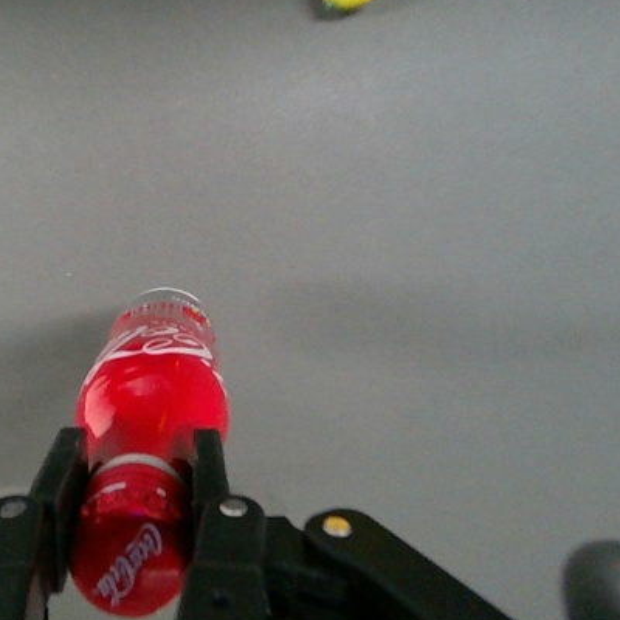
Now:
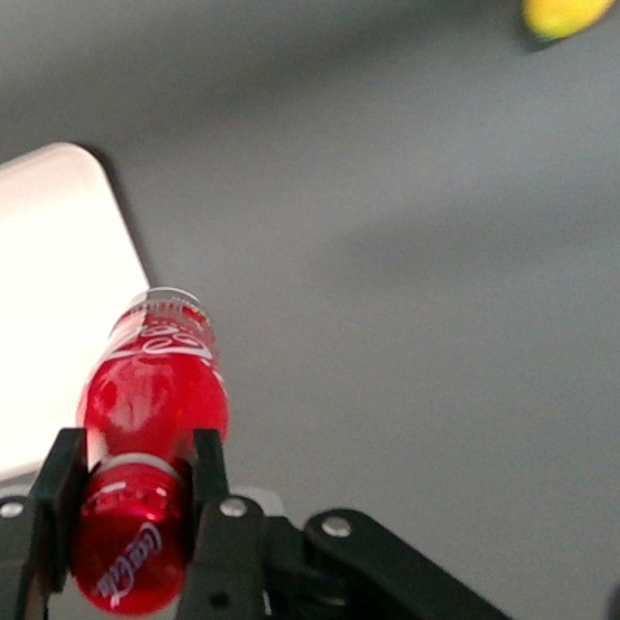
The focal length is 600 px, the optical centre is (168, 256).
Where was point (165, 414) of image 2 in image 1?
moved
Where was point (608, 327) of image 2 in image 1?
[334, 338]
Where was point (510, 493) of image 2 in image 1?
hidden
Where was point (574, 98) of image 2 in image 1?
[350, 81]
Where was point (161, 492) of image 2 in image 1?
moved
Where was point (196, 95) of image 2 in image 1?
out of view
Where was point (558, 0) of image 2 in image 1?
out of view
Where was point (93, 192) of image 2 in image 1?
out of view
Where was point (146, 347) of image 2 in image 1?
moved
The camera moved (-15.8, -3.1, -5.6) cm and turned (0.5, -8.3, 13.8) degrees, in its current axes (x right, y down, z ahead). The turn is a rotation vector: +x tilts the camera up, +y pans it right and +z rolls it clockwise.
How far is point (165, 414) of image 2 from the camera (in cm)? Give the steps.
Same point in image 1: it moved, so can't triangulate
Depth by eye ≈ 15.9 cm
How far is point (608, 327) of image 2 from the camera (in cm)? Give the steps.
Same point in image 1: (334, 338)
Lens distortion: too large to triangulate
Depth by eye ≈ 47.5 cm
